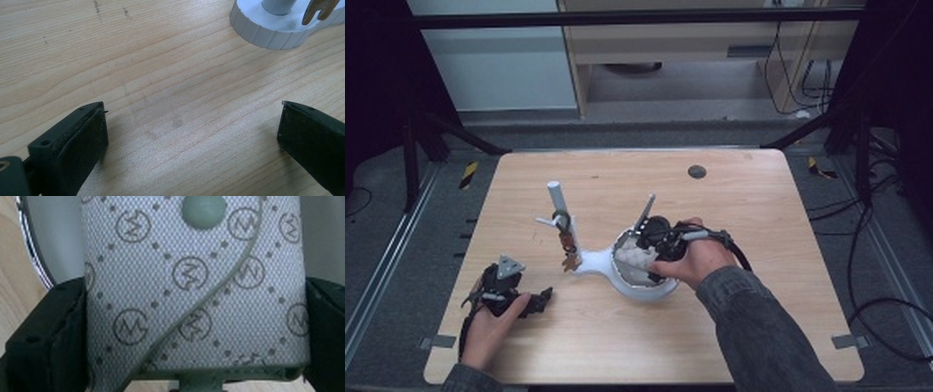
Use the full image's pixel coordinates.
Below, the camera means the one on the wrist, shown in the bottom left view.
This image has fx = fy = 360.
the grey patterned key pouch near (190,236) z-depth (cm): 8.4
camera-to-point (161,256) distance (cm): 8.4
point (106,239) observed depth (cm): 8.4
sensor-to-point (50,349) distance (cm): 6.7
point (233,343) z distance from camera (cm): 8.5
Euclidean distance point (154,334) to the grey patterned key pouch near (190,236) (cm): 2.4
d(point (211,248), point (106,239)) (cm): 2.4
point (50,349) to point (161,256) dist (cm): 3.2
